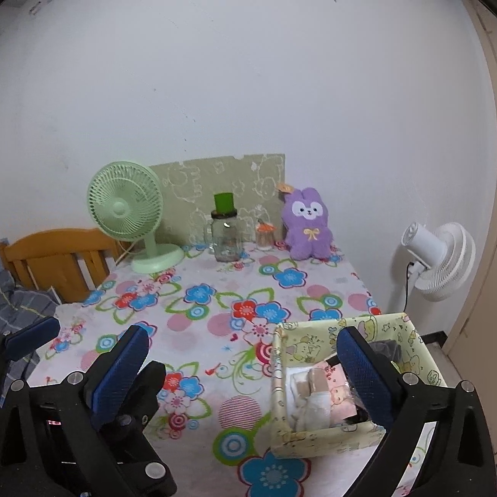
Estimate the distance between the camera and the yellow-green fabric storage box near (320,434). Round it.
The distance from the camera to the yellow-green fabric storage box near (320,434) comes out to 16 centimetres.
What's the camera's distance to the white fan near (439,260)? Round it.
From the viewpoint of this photo, the white fan near (439,260) is 57 centimetres away.
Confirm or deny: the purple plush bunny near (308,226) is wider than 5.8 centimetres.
yes
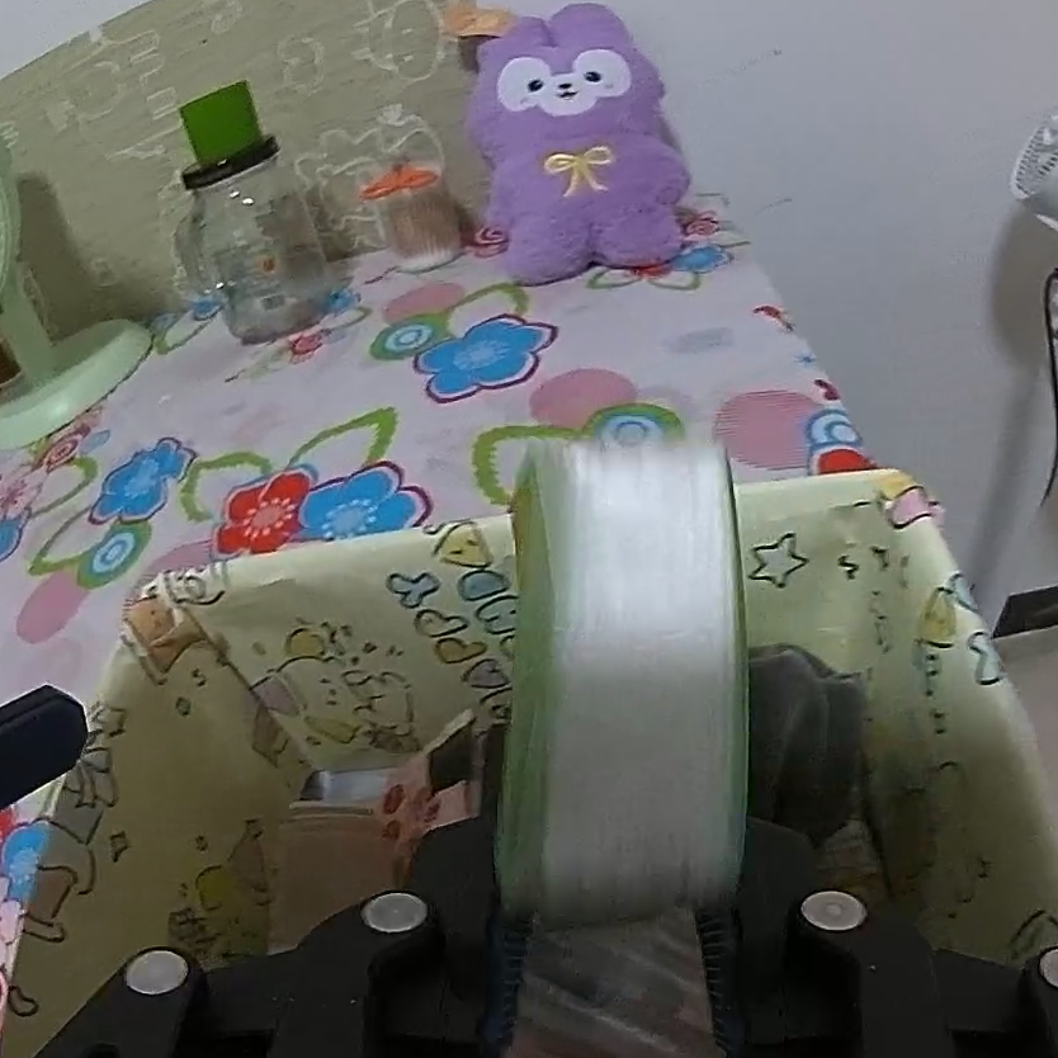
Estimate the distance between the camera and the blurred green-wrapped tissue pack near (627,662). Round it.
The distance from the camera to the blurred green-wrapped tissue pack near (627,662) comes out to 7 centimetres.
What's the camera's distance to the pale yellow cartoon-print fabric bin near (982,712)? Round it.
From the viewpoint of this photo, the pale yellow cartoon-print fabric bin near (982,712) is 13 centimetres away.
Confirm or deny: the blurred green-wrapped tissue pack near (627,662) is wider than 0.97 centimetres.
yes
